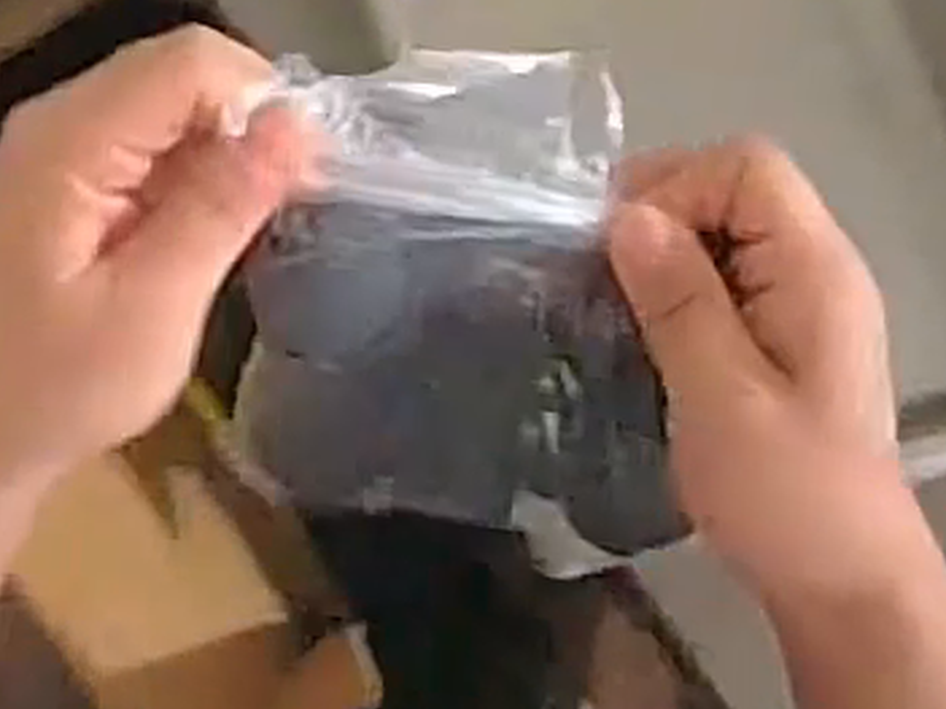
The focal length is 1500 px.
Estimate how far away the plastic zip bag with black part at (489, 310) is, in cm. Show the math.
Opposite edges: (563, 56), (566, 570)
Real span ≈ 13.6 cm
Apparent span = √((566 - 563)² + (570 - 56)²) = 514 px
Depth = focal length · real span / apparent span = 1500 · 13.6 / 514 = 39.7 cm
